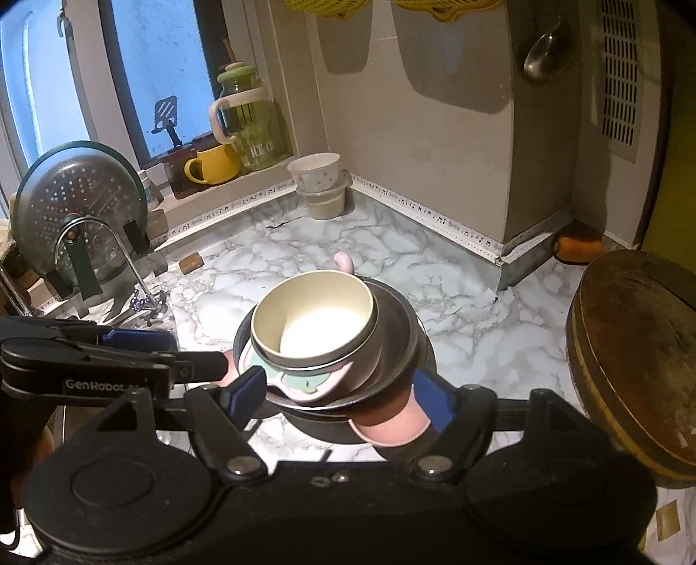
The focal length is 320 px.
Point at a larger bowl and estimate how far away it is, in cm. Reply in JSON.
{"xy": [310, 320], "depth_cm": 32.5}
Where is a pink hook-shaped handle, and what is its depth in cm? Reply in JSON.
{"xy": [344, 264], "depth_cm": 34.2}
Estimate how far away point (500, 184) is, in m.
0.351
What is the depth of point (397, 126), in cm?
46.6
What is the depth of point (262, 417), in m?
0.332
